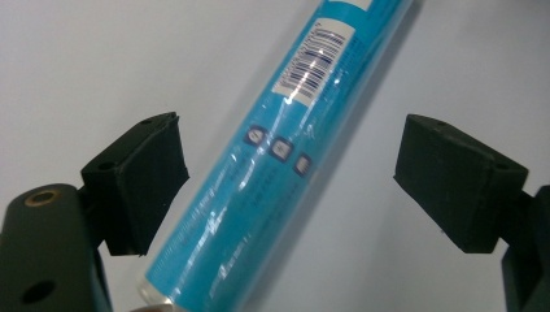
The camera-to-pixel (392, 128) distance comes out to 21.2 cm.
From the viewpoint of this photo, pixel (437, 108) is 21.5 cm away.
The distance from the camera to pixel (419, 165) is 9.4 cm.
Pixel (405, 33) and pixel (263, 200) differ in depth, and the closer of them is pixel (263, 200).
